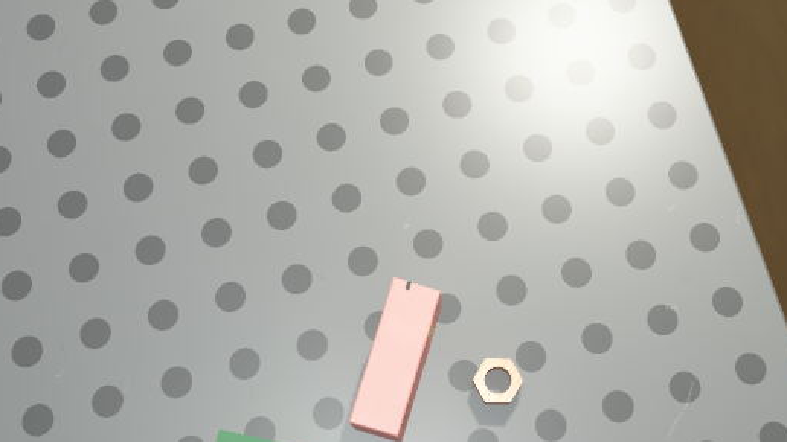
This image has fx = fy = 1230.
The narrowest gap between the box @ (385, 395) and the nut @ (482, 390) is 3.1 centimeters.
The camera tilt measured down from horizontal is 76 deg.
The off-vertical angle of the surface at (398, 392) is 90 deg.
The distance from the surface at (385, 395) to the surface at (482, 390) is 6.9 centimeters.
